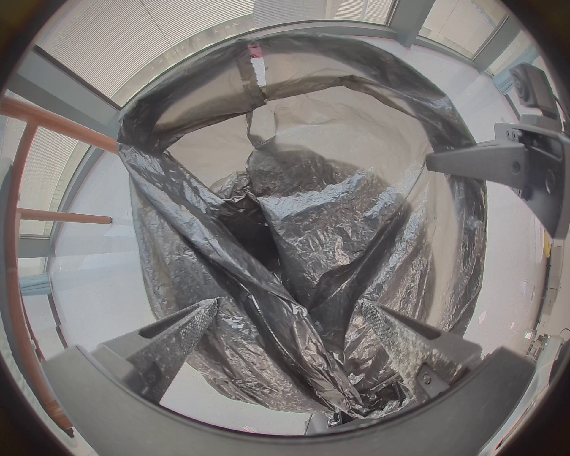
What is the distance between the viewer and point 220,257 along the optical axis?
0.290 ft
